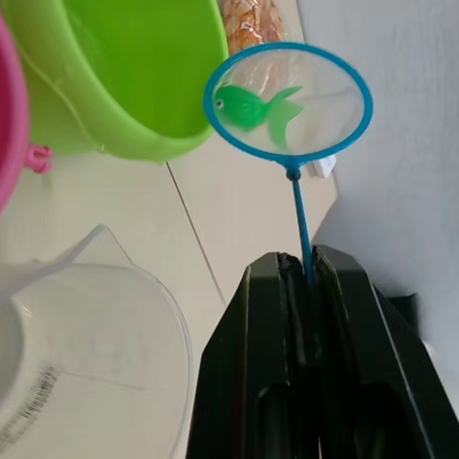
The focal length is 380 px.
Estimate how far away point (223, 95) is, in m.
0.172
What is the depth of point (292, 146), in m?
0.160
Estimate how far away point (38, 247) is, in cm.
20.7
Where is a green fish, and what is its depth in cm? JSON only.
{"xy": [240, 109], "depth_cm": 16.9}
